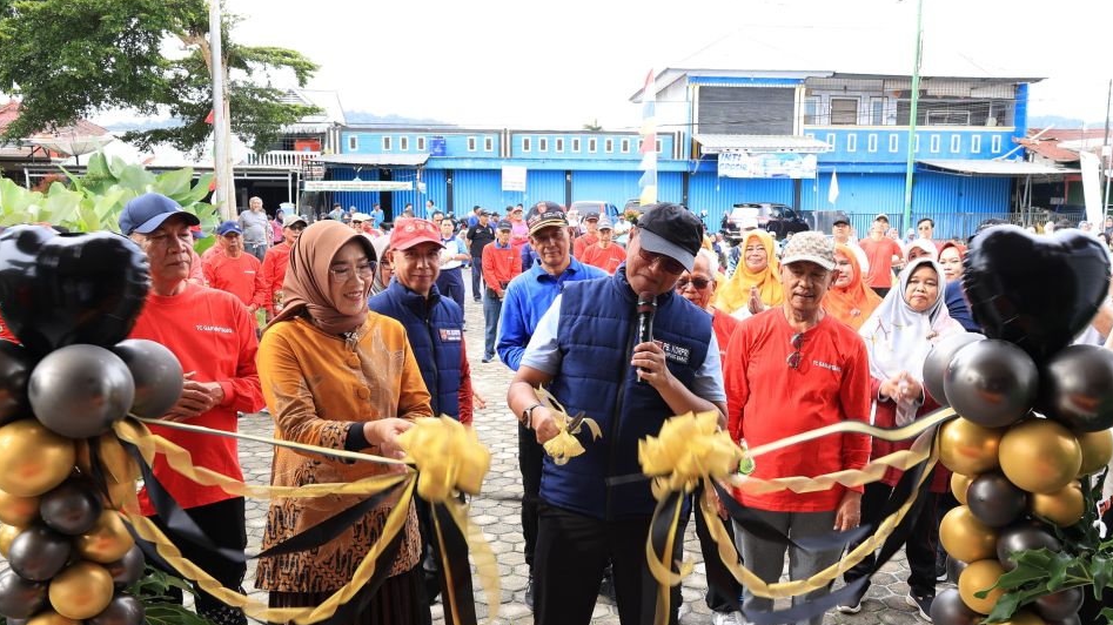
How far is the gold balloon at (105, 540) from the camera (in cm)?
190.6
